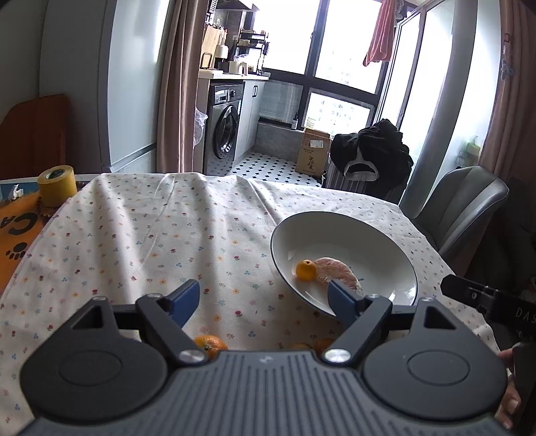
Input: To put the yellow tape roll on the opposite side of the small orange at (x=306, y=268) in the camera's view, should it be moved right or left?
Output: Right.
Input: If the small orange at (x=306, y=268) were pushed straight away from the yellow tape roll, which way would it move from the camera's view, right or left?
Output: Right.
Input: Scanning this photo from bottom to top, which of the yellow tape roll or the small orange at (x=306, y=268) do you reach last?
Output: The yellow tape roll.
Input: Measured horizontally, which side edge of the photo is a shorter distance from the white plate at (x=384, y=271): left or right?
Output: Right.
